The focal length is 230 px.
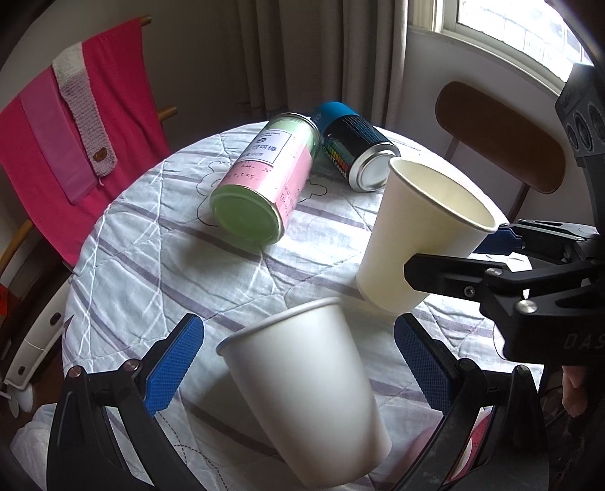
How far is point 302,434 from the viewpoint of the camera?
2.88 inches

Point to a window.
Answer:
(518, 34)

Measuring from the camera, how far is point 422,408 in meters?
0.111

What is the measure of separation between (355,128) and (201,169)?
0.642 feet

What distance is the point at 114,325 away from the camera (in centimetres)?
15.3

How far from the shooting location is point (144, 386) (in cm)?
5.7

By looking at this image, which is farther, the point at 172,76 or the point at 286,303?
the point at 172,76

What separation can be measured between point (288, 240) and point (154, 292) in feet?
0.420

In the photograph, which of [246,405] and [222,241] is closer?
[246,405]

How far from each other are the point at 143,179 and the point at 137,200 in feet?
0.173

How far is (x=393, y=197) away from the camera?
105 millimetres

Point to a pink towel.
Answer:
[110, 121]

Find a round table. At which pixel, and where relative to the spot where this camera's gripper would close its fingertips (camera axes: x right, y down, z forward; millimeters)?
(159, 241), offset (-140, -42, 76)

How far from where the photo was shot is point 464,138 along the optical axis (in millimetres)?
483

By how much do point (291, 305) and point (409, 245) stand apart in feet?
0.310

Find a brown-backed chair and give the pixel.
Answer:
(498,136)

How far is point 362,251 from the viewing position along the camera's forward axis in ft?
0.621

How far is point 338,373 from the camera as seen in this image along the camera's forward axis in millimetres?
87

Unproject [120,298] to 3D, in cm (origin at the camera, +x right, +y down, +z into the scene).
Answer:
(-16.6, 4.6, 16.8)

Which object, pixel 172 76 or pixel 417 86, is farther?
pixel 172 76

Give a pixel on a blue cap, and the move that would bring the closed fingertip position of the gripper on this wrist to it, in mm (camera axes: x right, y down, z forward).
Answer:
(334, 115), offset (42, -184, 96)

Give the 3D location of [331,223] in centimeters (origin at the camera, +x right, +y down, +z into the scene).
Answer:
(3.1, -2.3, 20.9)

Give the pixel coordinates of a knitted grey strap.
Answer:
(85, 113)
